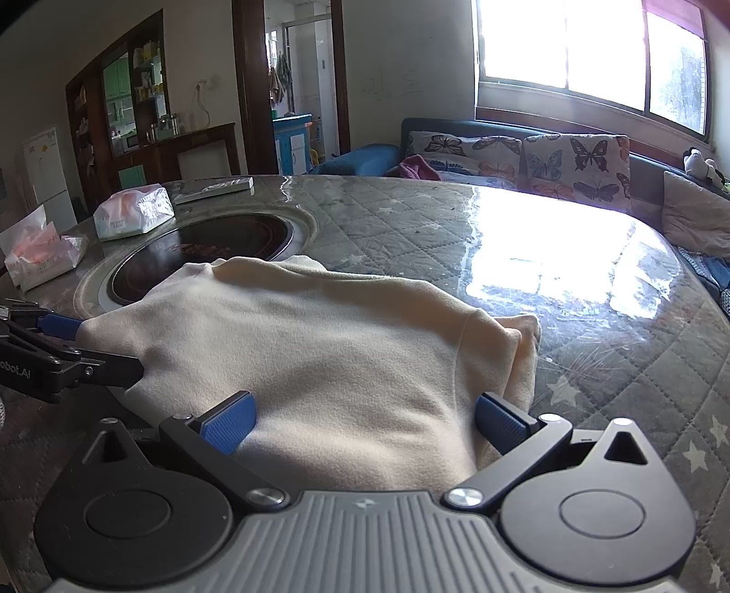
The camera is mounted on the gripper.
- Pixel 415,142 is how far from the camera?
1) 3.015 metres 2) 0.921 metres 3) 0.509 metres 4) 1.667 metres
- 4
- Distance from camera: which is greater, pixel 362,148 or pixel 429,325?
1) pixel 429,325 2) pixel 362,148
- 2
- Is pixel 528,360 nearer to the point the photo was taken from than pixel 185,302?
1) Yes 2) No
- 1
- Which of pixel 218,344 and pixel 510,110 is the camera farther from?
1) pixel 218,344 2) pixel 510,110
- 2
